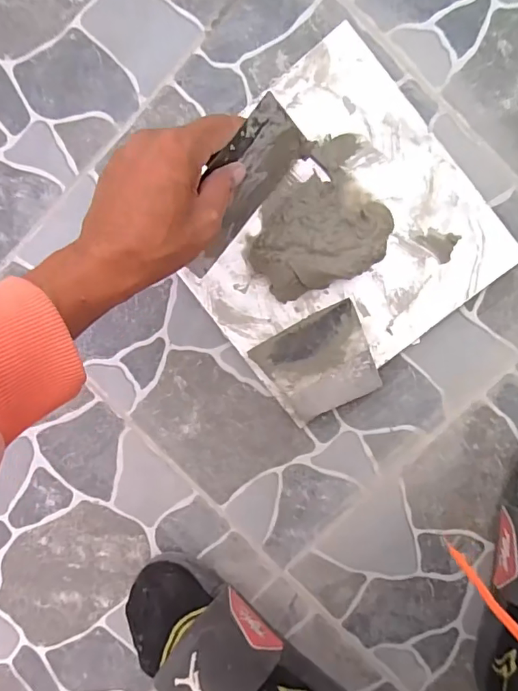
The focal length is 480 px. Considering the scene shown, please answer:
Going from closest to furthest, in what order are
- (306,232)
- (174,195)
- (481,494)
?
(174,195) → (306,232) → (481,494)

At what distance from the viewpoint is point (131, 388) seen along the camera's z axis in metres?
0.458

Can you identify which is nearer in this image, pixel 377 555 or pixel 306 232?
pixel 306 232

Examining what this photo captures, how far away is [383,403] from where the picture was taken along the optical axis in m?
0.443

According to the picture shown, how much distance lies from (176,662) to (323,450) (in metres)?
0.227

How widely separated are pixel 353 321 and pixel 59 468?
317mm

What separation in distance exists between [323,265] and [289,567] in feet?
0.958

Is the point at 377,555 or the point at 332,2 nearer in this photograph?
the point at 332,2

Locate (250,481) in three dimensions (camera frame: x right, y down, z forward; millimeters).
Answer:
(-8, 131, 462)

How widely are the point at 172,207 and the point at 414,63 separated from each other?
0.275 m

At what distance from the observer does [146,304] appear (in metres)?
0.447

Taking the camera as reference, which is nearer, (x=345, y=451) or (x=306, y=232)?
(x=306, y=232)

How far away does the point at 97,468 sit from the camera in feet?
1.533

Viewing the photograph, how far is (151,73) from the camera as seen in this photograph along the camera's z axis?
423 mm

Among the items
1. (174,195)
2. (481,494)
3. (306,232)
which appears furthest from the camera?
(481,494)

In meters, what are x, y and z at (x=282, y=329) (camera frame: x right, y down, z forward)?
(0.022, -0.014, 0.435)

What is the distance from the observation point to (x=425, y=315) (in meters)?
0.424

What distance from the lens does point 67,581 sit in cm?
47.9

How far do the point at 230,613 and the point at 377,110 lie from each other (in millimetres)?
467

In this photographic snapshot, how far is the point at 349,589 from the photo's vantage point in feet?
1.531

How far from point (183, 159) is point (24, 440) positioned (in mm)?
329

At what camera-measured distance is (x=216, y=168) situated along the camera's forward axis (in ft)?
1.078

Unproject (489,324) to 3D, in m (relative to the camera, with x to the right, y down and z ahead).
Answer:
(0.206, -0.019, 0.429)
